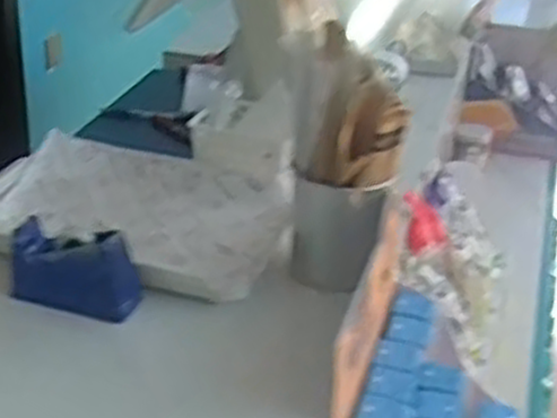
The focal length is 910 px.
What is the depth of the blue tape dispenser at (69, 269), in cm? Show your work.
Edge pixels: (11, 260), (142, 284)
Physical size ~ 14.6 cm
Apparent size = sqrt((142 - 11)**2 + (284 - 260)**2) = 133 px
Depth = focal length * physical size / apparent size = 910 * 14.6 / 133 = 99.9 cm
